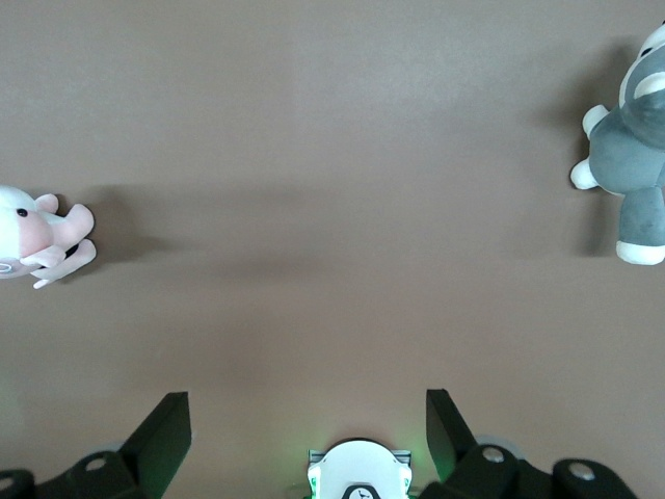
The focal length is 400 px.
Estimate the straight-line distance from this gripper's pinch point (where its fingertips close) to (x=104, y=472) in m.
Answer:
0.080

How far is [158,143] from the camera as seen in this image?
22.61 inches

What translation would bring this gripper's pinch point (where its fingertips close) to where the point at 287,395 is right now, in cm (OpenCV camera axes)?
(-7.2, 19.0, 53.0)

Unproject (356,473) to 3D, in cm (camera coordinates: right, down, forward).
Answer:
(3.6, 36.8, 66.1)

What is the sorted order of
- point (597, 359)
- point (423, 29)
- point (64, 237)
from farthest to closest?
point (597, 359) > point (64, 237) > point (423, 29)

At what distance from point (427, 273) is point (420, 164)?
166 millimetres

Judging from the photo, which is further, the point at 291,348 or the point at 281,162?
the point at 291,348

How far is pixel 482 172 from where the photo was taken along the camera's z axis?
0.572 metres

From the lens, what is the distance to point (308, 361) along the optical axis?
2.205 ft

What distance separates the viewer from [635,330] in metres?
0.636

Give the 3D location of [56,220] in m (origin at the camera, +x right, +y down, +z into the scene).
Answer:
(-0.387, -0.042, 0.554)

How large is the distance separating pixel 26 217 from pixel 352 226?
1.374 feet

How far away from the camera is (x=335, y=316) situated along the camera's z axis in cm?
64.6

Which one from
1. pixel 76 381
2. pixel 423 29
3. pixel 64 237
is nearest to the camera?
pixel 423 29

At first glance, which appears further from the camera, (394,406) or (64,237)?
(394,406)

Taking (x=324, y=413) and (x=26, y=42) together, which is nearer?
(x=26, y=42)

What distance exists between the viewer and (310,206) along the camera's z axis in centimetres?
59.4

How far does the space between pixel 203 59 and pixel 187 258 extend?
0.287m

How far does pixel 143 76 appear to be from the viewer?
0.548 metres

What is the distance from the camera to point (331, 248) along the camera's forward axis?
0.613m

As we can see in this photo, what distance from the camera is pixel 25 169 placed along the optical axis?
0.591 m

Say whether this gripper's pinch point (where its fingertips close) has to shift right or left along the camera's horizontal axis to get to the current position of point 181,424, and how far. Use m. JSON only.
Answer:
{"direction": "left", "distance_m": 0.044}

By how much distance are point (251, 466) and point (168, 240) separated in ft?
1.466

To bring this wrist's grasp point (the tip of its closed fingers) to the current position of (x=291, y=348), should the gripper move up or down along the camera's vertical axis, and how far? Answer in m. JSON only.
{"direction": "down", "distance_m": 0.102}

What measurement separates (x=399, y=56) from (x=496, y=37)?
0.127 meters

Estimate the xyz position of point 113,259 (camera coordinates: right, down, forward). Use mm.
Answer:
(-348, 13, 629)

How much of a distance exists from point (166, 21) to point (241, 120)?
155mm
